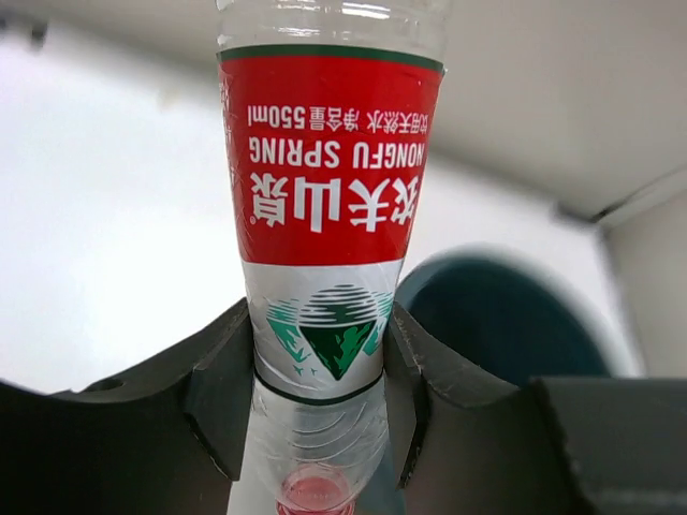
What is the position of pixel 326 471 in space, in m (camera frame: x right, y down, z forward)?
(-0.003, 0.073, 0.145)

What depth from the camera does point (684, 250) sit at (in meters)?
0.794

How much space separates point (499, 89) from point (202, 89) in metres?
0.433

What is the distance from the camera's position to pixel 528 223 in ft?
2.580

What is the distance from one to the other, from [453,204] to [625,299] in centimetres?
47.6

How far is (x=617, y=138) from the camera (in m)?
0.705

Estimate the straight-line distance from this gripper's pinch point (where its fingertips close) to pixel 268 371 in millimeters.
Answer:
32

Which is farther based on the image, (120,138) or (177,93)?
(177,93)

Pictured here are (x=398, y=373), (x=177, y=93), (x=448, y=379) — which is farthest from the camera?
(x=177, y=93)

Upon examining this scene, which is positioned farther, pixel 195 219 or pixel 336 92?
pixel 195 219

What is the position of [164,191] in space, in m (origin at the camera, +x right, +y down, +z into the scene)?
(-0.206, -0.085, 0.506)

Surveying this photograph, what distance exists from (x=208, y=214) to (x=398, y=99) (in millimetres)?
460

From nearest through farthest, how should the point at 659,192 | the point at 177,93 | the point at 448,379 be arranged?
the point at 448,379 → the point at 177,93 → the point at 659,192

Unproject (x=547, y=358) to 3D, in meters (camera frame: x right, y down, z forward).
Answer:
(0.188, 0.086, 0.370)

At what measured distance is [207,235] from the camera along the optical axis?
1.660 feet

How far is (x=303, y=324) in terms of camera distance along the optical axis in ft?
0.366

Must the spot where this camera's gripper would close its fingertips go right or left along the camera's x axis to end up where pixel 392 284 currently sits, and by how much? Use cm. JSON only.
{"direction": "right", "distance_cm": 2.1}

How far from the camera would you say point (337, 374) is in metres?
0.120

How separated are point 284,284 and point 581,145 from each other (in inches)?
30.74

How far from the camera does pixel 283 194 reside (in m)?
0.097

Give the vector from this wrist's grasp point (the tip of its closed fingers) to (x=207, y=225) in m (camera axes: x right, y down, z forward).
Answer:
(-0.150, -0.060, 0.362)

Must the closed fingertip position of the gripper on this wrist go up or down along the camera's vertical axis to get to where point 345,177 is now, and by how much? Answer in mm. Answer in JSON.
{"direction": "up", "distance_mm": 36}

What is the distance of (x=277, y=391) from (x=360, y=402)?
2.6 cm

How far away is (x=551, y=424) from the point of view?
0.036 metres

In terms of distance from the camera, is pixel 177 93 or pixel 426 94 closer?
pixel 426 94

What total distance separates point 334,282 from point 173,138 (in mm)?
509

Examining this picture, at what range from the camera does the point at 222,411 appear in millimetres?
98
